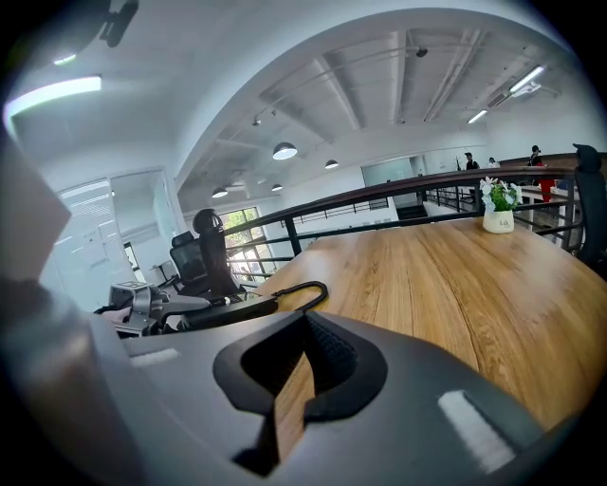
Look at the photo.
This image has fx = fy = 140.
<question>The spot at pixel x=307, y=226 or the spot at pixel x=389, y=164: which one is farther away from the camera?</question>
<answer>The spot at pixel x=307, y=226.</answer>
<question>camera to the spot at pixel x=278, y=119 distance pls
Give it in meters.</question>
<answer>3.2 m.</answer>
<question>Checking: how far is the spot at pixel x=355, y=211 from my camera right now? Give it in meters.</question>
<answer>6.1 m.</answer>
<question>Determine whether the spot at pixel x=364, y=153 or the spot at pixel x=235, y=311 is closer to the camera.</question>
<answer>The spot at pixel x=235, y=311.</answer>
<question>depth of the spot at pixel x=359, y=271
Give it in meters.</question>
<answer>0.4 m.</answer>
